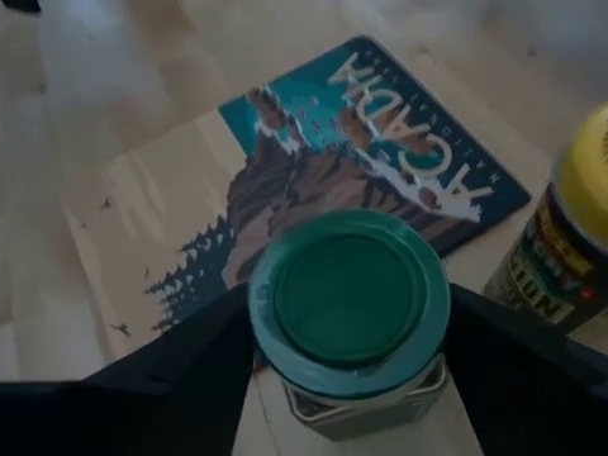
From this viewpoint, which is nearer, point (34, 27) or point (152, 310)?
point (152, 310)

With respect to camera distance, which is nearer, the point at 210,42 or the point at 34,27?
the point at 210,42

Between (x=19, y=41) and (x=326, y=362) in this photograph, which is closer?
(x=326, y=362)

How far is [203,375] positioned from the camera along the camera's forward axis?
68 mm

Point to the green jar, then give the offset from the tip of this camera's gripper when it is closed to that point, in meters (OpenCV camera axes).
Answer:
[350,298], offset (-0.001, -0.004, -0.020)

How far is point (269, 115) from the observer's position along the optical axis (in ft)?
0.86

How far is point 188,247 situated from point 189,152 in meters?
0.07

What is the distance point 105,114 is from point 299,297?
0.935 feet

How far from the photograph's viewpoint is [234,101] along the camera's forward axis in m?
0.28

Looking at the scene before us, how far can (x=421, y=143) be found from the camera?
23.5 centimetres

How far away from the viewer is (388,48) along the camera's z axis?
0.30 metres

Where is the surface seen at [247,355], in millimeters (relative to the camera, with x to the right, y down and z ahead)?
(-13, 29, 93)

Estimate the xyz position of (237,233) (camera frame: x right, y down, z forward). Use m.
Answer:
(-0.037, 0.003, 0.227)

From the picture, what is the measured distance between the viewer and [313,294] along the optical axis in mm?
91

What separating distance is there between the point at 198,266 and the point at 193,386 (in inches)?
6.34

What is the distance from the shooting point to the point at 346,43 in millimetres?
282

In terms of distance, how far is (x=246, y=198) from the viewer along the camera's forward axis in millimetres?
238

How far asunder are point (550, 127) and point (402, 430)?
190 mm
